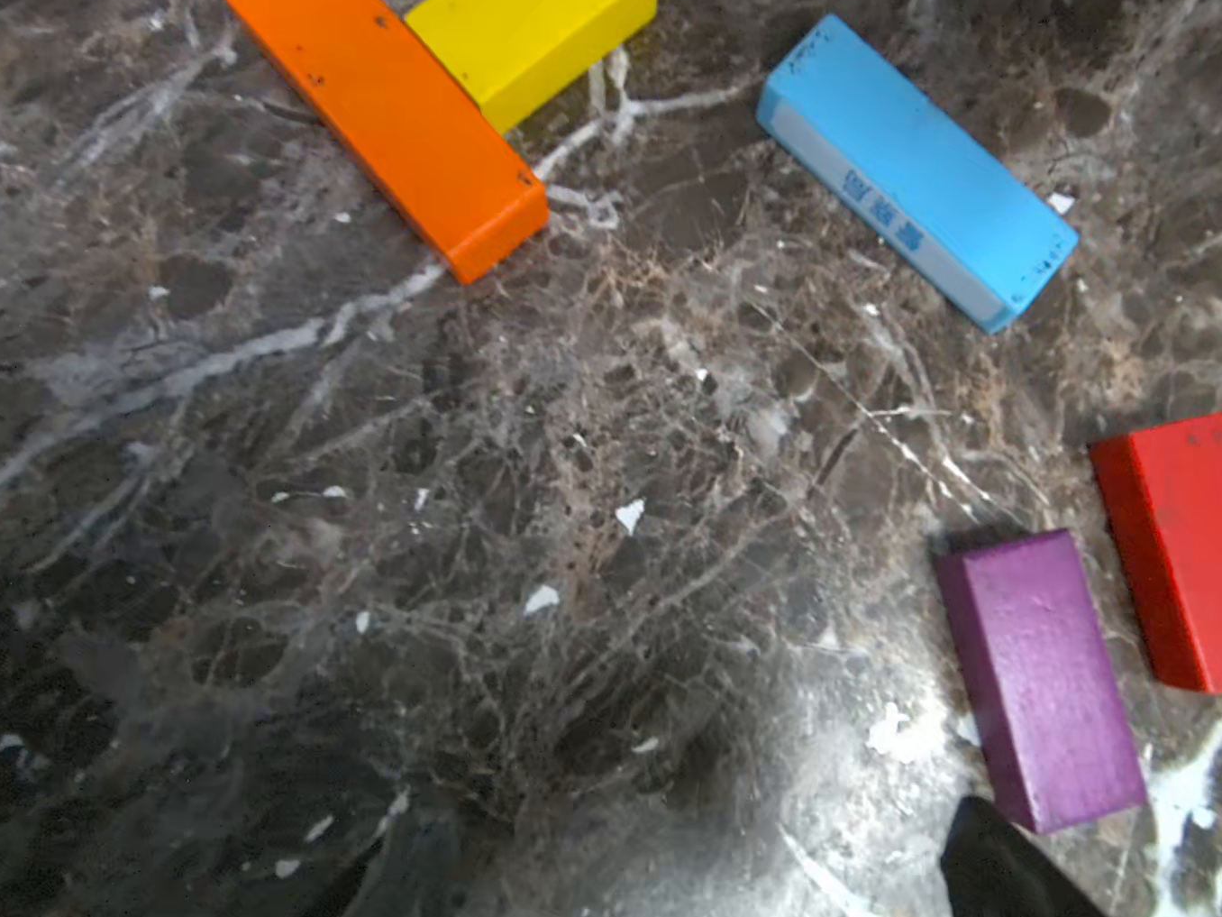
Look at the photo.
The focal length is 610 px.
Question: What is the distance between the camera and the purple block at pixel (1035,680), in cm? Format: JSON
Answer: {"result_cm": 13.9}

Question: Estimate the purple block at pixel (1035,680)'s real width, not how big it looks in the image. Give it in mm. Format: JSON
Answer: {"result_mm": 33}

